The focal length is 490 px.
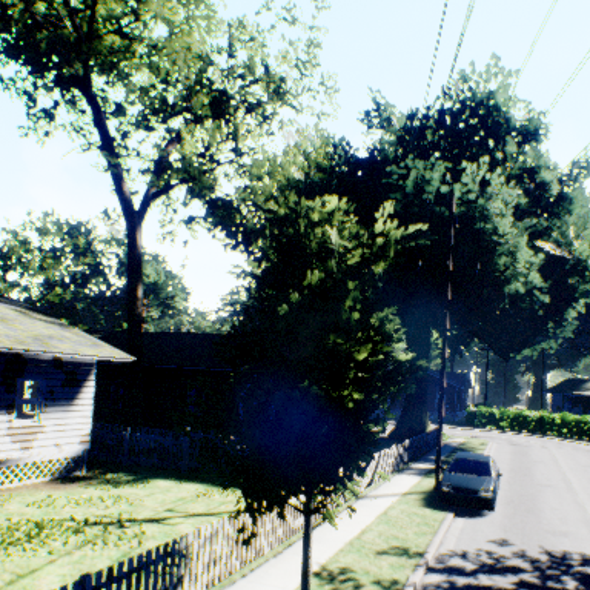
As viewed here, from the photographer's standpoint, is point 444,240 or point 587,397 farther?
point 587,397

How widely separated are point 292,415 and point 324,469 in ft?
3.32

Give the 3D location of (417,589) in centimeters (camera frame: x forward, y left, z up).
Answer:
(899, -246, -596)

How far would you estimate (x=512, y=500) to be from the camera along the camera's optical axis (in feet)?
55.3

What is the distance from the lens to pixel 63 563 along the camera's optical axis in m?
10.3

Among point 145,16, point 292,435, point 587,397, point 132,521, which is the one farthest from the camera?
point 587,397

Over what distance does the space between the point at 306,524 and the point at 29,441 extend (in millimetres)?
13424

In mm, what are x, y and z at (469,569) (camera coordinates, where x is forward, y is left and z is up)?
(10028, -3968, -6254)

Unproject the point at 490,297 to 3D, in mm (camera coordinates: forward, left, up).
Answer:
(30071, -12523, -206)

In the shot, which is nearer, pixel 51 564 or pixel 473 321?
pixel 51 564

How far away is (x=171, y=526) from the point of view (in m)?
12.9

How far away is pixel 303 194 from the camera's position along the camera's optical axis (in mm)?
30419

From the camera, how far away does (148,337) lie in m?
32.7

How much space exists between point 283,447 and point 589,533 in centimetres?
1160

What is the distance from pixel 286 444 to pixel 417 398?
30.6 m

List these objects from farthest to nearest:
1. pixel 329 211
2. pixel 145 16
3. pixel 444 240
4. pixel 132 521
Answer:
pixel 444 240 > pixel 145 16 > pixel 132 521 > pixel 329 211

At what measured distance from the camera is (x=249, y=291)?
8.04 meters

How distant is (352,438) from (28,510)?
11.8 m

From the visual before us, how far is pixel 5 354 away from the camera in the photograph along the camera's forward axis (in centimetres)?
1699

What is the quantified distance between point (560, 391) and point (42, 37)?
62637 millimetres

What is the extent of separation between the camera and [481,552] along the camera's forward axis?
1114 cm

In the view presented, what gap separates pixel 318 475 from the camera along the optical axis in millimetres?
6825
